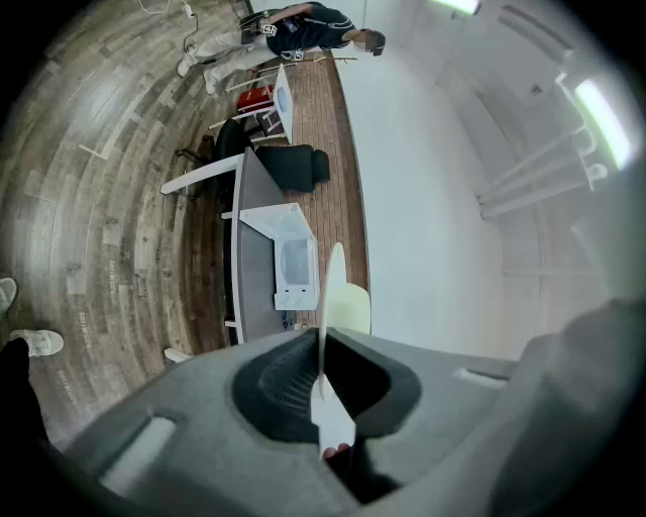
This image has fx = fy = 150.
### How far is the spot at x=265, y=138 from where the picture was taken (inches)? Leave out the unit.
54.2

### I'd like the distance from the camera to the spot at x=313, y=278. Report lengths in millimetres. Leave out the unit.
908

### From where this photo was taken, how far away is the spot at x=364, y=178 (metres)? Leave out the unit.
1.280

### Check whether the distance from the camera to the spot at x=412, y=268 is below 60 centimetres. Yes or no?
no

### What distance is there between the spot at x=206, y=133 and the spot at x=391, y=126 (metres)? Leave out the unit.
1.946

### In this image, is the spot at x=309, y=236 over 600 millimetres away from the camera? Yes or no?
yes

